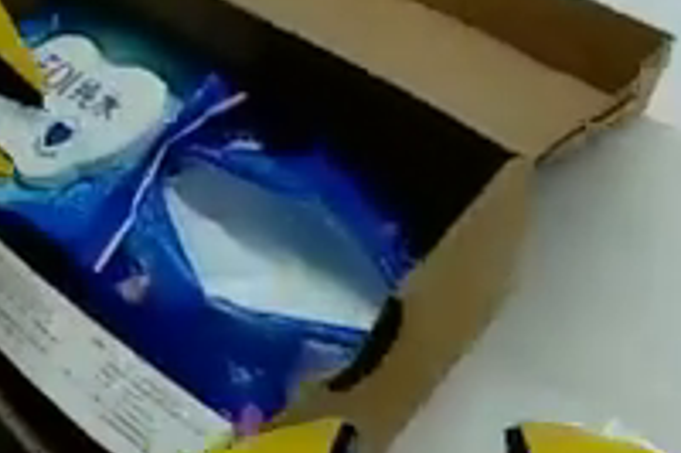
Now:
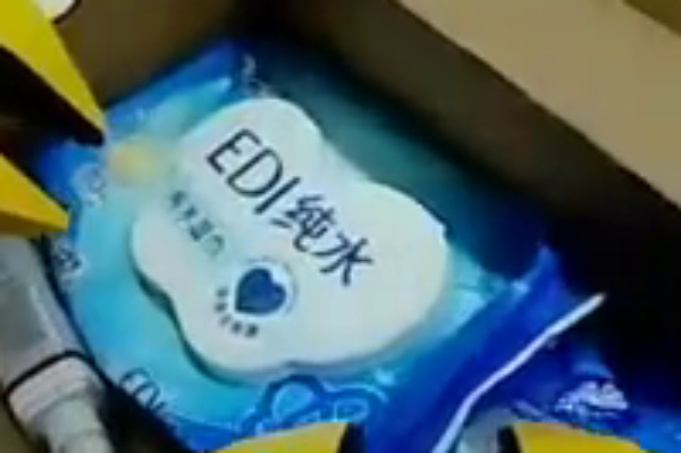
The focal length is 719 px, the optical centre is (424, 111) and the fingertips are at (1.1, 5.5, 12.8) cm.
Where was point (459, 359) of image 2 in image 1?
[160, 138]
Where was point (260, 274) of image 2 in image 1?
[58, 125]
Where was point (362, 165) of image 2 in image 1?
[122, 60]
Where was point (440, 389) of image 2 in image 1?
[147, 154]
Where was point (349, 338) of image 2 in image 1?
[107, 146]
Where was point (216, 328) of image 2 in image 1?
[33, 157]
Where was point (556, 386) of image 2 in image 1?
[216, 142]
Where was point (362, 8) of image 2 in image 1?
out of view
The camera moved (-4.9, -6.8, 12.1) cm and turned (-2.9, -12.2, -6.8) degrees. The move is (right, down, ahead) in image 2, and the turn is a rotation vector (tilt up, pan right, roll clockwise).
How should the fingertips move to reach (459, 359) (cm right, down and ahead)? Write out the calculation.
Same point in image 1: (160, 138)
Lens distortion: small
Corrected for the turn = (160, 138) rotated by (2.9, 12.2, 6.8) degrees = (324, 80)
Parallax in y = 80 - 359 = -279 px
Pixels from centre = 80 - 111 = -31 px
Depth = (focal length · move down - pixels from centre · move ahead) / parallax = (719 · (-6.8) - (-31) · 12.1) / (-279) = (-4889.2 - (-375.1)) / (-279) = -4514.1 / (-279) = 16.2 cm
Right of the camera ≈ 0.8 cm
Down from the camera ≈ 5.8 cm
From the fingertips = (right, down, depth) - fingertips = (0.8, 5.8, 16.2) - (1.1, 5.5, 12.8) = (-0.3, 0.3, 3.4) cm
If I closed now, would that point be between the fingertips? no
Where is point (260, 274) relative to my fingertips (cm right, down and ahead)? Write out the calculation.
Same point in image 1: (58, 125)
Lens distortion: large, but it mostly cancels out here
Corrected for the turn = (58, 125) rotated by (2.9, 12.2, 6.8) degrees = (237, 57)
Parallax in y = 57 - 274 = -217 px
Pixels from centre = 57 - 111 = -54 px
Depth = (focal length · move down - pixels from centre · move ahead) / parallax = (719 · (-6.8) - (-54) · 12.1) / (-217) = (-4889.2 - (-653.4)) / (-217) = -4235.8 / (-217) = 19.5 cm
Right of the camera ≈ -4.6 cm
Down from the camera ≈ 4.6 cm
From the fingertips = (right, down, depth) - fingertips = (-4.6, 4.6, 19.5) - (1.1, 5.5, 12.8) = (-5.7, -0.9, 6.7) cm
If I closed now, would that point be between the fingertips? no
